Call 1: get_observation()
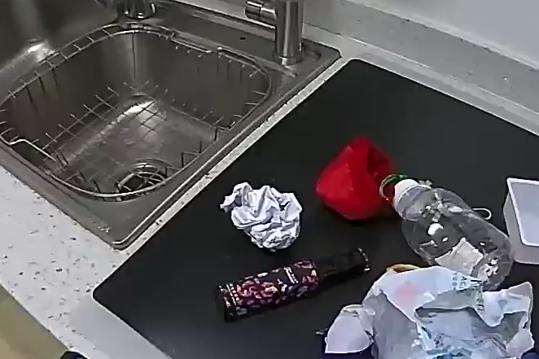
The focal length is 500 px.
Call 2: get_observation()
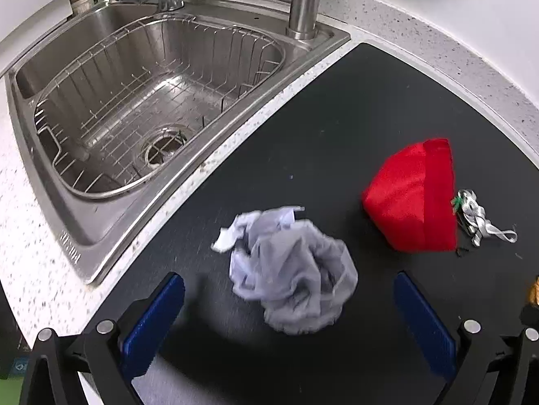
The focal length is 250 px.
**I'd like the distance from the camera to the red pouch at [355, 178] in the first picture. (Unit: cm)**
41.8 cm

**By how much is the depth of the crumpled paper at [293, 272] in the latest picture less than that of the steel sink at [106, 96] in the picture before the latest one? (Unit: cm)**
62.8 cm

